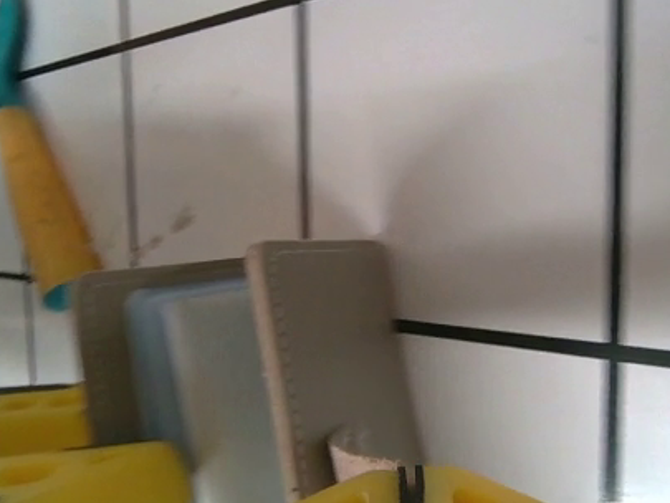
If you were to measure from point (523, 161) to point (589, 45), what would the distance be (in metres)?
0.03

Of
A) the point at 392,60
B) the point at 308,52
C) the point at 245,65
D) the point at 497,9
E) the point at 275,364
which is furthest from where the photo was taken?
the point at 245,65

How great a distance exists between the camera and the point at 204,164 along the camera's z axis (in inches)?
9.62

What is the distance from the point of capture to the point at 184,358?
15.6 centimetres

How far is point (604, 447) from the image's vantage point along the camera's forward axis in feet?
0.49

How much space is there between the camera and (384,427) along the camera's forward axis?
170 mm

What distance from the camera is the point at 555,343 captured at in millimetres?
156

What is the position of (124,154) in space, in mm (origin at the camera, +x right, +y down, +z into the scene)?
(-86, -40, 279)

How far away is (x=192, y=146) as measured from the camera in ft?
0.81

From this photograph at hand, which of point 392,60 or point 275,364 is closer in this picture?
point 275,364

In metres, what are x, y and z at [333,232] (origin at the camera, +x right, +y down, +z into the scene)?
(0.000, -0.006, 0.203)

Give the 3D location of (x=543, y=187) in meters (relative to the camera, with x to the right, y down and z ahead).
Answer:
(0.051, -0.016, 0.156)

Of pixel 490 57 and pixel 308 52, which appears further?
pixel 308 52

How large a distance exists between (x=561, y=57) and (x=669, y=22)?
25mm

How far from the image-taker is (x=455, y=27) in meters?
0.17

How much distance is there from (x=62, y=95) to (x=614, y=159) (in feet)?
0.84

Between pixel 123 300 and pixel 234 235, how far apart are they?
0.277ft

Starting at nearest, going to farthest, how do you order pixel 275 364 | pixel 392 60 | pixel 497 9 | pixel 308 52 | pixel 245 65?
pixel 275 364
pixel 497 9
pixel 392 60
pixel 308 52
pixel 245 65

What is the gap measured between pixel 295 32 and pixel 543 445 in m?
0.14

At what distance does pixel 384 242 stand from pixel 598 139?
0.07m

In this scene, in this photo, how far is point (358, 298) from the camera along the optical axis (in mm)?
172

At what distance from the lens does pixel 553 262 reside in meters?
0.15

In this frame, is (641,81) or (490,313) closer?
(641,81)
